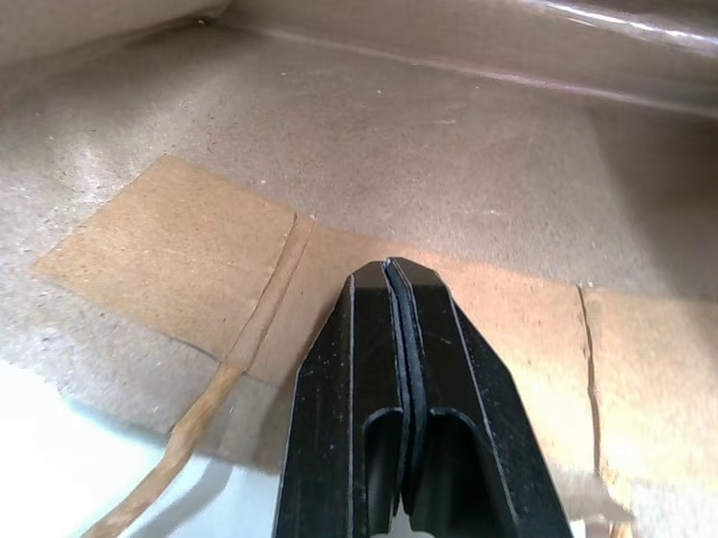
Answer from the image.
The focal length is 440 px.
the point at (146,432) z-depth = 3.1 inches
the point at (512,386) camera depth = 2.5 inches
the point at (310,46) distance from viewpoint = 6.3 inches
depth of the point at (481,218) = 4.8 inches
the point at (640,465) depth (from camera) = 3.3 inches
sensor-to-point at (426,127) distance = 5.5 inches
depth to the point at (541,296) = 4.2 inches
